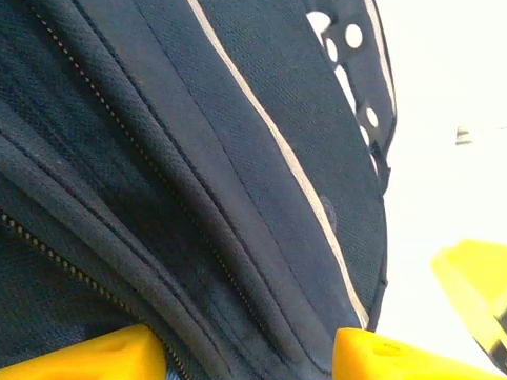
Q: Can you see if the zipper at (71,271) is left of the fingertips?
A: Yep
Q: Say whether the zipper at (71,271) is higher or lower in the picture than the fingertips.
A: Higher
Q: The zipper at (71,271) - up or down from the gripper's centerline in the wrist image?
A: Up
